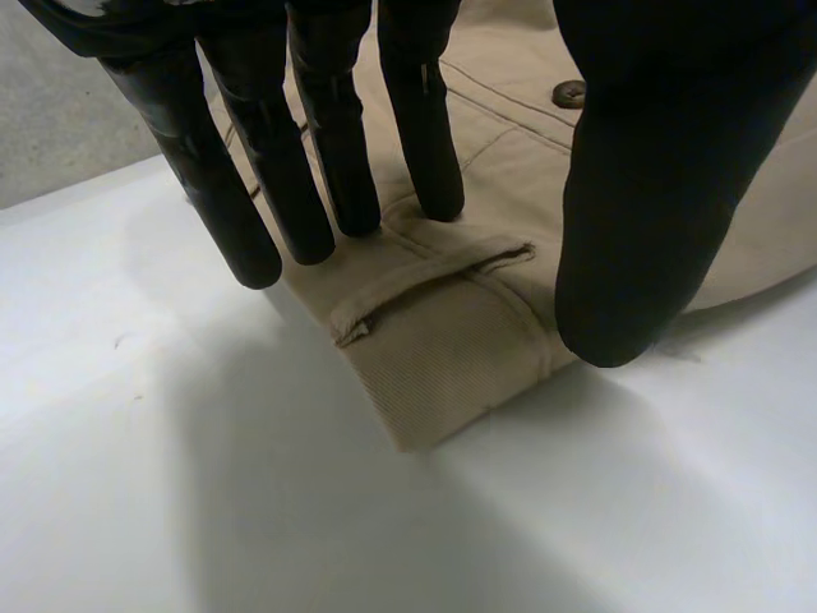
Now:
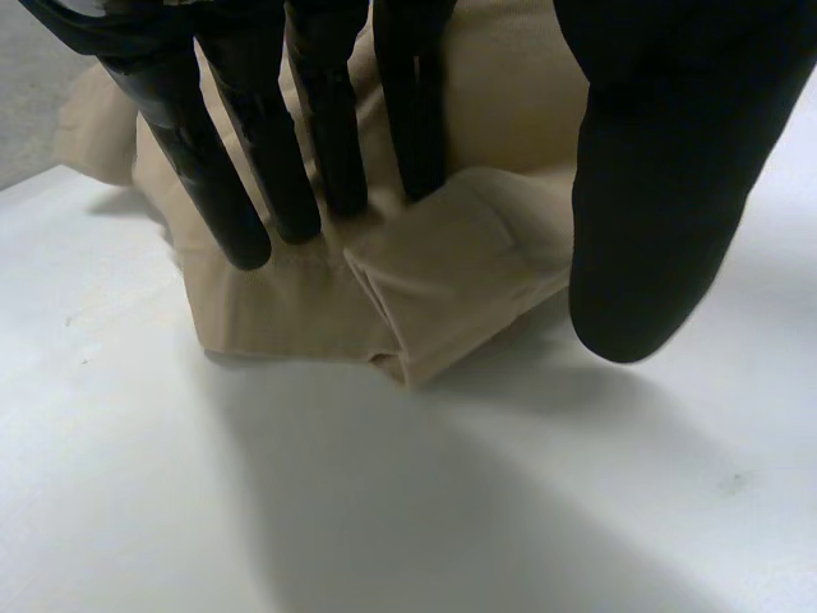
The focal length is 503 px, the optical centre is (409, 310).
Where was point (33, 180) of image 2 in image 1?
[74, 188]
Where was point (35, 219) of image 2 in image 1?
[71, 226]
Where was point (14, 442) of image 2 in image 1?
[22, 470]
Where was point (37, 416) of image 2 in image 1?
[51, 443]
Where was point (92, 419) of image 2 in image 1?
[113, 451]
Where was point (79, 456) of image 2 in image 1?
[94, 494]
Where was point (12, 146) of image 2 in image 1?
[57, 151]
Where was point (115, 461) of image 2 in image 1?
[135, 505]
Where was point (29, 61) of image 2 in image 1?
[87, 70]
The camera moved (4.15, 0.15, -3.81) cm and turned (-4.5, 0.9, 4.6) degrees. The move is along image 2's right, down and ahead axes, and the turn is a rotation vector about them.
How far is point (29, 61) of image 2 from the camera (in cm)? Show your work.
Match in image 1: (87, 70)
Lens distortion: small
Without the rotation = (87, 70) rotated by (4.5, -0.9, -4.6) degrees = (42, 45)
Parallax in y = 45 - 61 = -16 px
Pixels from centre = 45 - 310 = -265 px
Depth = (focal length · move down - pixels from centre · move ahead) / parallax = (503 · 0.15 - (-265) · (-3.81)) / (-16) = (75.45 - 1009.65) / (-16) = -934.2 / (-16) = 58.4 cm
